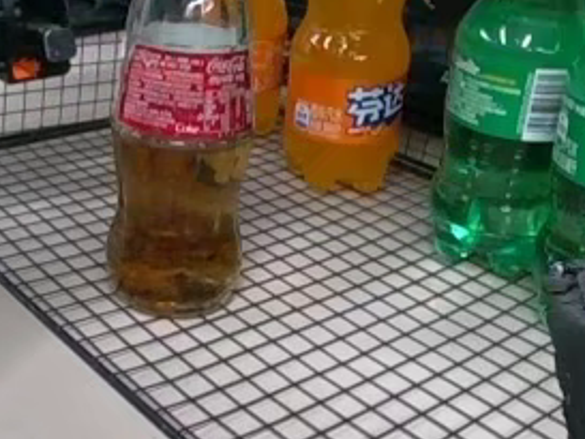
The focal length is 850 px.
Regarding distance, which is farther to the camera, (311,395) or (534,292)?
(534,292)

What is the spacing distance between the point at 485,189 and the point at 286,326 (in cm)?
11.1

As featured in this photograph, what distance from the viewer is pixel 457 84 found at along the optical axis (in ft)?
1.26

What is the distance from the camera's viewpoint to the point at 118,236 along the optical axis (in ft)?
1.11

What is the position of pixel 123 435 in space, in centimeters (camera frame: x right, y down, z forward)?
(-5.5, 7.1, 27.2)

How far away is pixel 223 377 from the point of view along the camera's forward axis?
309 millimetres

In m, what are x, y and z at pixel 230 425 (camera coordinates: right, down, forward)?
(-0.021, 0.069, 0.284)

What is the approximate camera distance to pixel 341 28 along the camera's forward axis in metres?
0.43

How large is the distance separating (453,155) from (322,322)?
0.10 meters

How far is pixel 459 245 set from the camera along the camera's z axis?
1.321 ft

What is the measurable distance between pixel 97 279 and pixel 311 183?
0.15m

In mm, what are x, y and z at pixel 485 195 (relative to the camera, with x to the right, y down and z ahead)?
(83, -11, 389)

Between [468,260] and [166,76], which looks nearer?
[166,76]

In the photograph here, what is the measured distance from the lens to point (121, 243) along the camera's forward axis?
33.8cm

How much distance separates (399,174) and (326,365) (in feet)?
0.66

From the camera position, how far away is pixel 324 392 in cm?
30.8

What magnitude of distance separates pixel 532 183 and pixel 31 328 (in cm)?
21.9

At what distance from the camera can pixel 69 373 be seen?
300 mm

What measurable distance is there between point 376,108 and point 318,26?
0.05m

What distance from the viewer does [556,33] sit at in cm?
36.5
